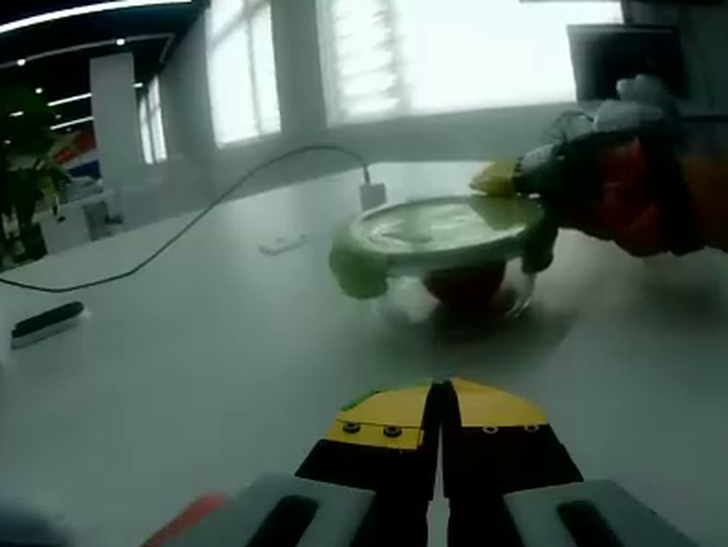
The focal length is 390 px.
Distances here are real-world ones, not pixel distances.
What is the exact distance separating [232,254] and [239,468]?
1.379 ft

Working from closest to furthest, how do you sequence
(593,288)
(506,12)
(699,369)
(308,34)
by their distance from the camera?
(699,369)
(593,288)
(506,12)
(308,34)

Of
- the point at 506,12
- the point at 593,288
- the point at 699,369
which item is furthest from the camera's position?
the point at 506,12

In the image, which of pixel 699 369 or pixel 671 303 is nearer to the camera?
pixel 699 369

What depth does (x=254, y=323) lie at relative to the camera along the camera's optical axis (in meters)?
0.345

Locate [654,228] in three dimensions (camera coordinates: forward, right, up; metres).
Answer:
(0.213, 0.197, 0.025)

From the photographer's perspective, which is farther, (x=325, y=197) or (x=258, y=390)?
(x=325, y=197)

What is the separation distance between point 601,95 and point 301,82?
2.211 m

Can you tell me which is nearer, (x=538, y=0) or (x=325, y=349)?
(x=325, y=349)

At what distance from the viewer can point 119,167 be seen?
4.323 metres

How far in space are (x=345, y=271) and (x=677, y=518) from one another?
0.789ft

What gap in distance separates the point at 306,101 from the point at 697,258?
2669 mm

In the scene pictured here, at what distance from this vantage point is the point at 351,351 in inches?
11.04

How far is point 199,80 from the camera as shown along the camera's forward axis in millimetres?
4176

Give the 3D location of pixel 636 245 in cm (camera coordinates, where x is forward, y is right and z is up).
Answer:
(23.3, 19.5, 1.5)

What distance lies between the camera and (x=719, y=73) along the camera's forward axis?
0.681 metres

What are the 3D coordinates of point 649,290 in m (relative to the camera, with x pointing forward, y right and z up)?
(0.262, 0.233, -0.021)

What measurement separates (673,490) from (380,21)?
227.5 centimetres

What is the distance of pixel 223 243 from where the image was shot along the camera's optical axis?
64.3 centimetres

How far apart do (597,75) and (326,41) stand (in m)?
1.909

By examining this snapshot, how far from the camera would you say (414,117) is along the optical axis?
190.0 cm

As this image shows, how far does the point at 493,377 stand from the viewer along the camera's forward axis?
0.221 m

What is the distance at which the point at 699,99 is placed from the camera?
0.768 metres
